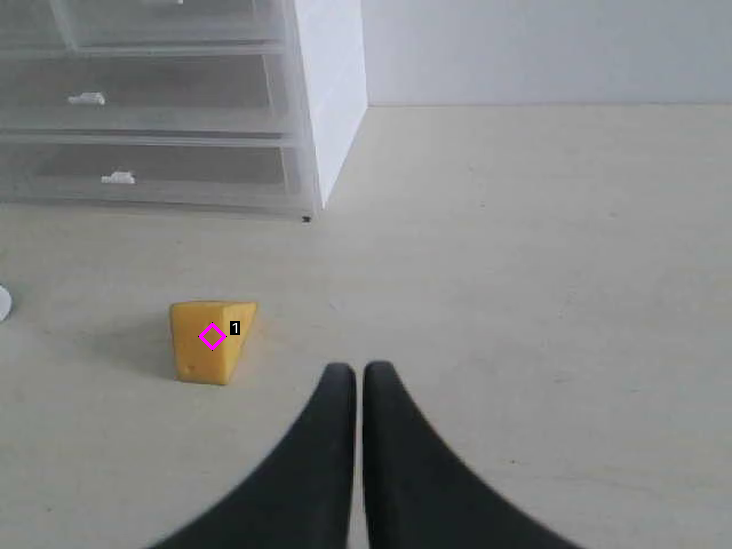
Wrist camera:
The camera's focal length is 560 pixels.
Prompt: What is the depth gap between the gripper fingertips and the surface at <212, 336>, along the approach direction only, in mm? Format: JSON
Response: {"estimate_mm": 198}

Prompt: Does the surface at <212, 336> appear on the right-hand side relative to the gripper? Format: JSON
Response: {"estimate": false}

